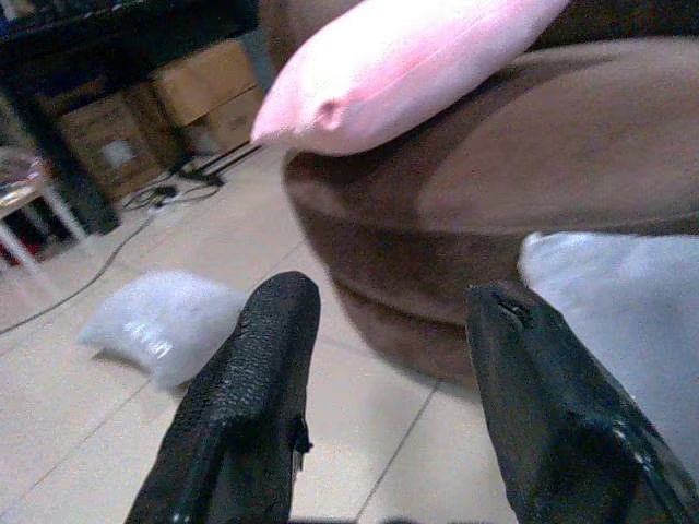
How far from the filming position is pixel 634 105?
1.464 ft

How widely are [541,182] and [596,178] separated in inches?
1.87

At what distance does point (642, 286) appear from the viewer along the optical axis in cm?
35.5

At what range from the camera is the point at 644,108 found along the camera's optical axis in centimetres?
43.9

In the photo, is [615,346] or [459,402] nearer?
[615,346]

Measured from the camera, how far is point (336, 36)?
465mm

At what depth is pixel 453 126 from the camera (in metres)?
0.510

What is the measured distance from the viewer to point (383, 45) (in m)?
0.434

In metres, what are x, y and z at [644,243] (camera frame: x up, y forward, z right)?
(0.017, 0.379, 0.248)

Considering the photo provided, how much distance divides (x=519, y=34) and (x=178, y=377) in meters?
0.786

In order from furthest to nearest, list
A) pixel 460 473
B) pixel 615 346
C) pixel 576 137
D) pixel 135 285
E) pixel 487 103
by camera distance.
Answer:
pixel 135 285, pixel 460 473, pixel 487 103, pixel 576 137, pixel 615 346

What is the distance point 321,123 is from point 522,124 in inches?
8.57

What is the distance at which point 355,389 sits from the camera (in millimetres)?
802

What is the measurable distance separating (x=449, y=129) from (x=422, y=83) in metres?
0.076

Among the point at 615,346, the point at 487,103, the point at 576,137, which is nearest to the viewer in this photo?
the point at 615,346

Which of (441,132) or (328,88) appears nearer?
(328,88)

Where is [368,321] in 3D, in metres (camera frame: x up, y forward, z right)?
(-0.100, 0.764, 0.023)

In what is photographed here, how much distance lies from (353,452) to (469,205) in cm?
45.5

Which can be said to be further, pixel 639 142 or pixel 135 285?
pixel 135 285

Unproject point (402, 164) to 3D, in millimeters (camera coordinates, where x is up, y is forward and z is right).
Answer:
(113, 509, 54)

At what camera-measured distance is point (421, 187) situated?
18.94 inches

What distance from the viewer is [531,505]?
0.071 m

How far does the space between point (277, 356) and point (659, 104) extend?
1.692 ft
